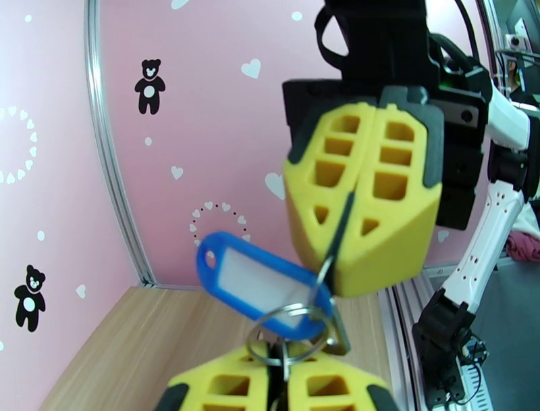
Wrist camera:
From what the wrist cam shows, up or down to be dead-on the blue key tag? up
How big is the sideways gap from the hand to the blue key tag, and which way? Answer in inches. Number only. Count left as positive. +0.4
How far is the blue key tag in front of your fingers, counting only the gripper's forward direction? Answer in inches. Number only. 0.3
